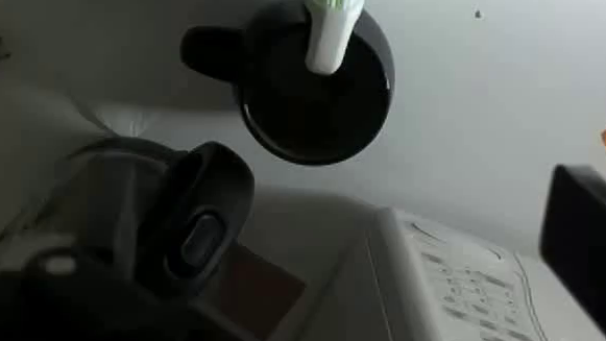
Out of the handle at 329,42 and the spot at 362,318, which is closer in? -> handle at 329,42
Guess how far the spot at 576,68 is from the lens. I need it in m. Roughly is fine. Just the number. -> 0.56
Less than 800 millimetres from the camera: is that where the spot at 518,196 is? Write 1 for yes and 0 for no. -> 1
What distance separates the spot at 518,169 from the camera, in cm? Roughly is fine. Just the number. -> 59
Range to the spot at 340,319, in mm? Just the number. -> 556
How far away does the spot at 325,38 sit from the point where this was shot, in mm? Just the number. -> 426
